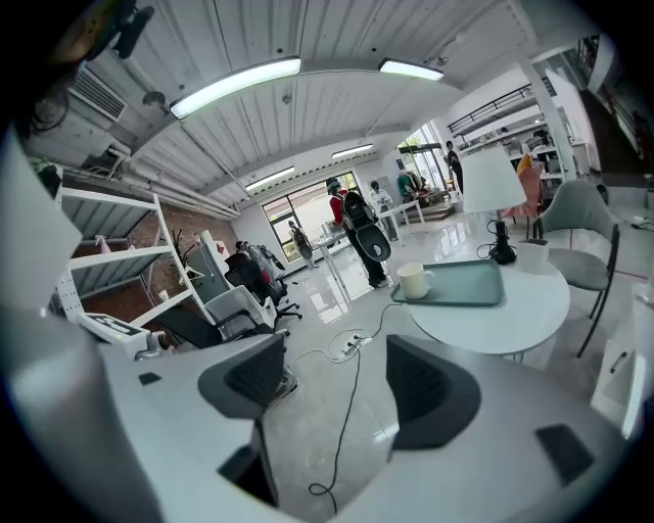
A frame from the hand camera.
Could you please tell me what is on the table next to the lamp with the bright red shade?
The lamp's shade is actually white rather than red, and a tray is on the table beside it.
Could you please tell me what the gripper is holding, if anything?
Nothing; it's empty.
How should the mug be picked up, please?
Grip it gently by its handle or sides and keep it upright in case there is liquid inside.
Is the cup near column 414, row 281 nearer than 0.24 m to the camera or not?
No.
